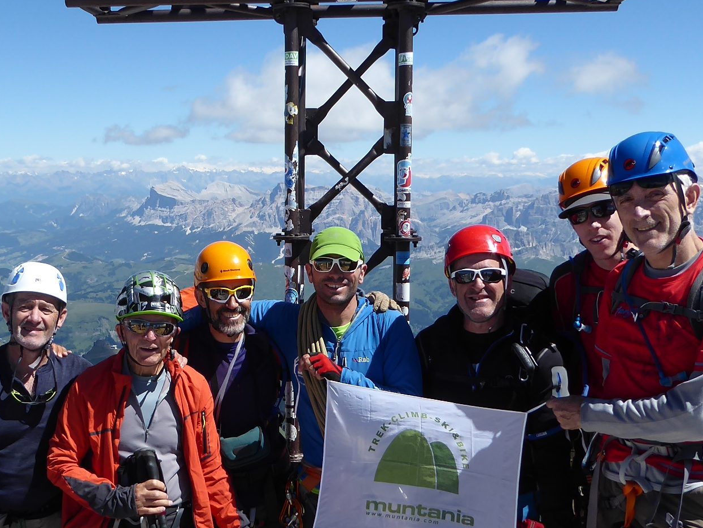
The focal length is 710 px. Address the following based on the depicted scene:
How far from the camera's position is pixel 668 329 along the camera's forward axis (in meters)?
5.36

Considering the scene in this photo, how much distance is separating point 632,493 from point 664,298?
4.77 feet

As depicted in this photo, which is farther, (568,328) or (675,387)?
(568,328)

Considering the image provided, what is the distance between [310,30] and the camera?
411 inches

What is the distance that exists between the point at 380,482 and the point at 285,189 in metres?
5.71

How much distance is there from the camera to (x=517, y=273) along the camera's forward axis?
7232mm

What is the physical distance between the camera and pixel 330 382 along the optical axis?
5.95 m

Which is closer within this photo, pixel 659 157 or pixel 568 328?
pixel 659 157

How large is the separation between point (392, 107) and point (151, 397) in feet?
20.9

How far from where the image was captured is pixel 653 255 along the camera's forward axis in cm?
544

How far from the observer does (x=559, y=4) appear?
1113 cm

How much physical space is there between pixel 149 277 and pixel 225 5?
5.66 metres

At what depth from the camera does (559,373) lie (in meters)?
5.72

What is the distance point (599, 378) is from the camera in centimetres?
588

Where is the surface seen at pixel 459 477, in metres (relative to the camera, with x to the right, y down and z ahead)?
(0.87, 1.77, 5.88)

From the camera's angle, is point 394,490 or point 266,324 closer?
point 394,490

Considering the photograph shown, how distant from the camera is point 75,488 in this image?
5.40m

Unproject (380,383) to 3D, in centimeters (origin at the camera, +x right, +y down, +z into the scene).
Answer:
(22, 104, 611)

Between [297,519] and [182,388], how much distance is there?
1.84 metres

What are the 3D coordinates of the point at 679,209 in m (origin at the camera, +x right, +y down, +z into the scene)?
(2.24, -0.35, 5.32)

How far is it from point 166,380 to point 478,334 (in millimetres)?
2732
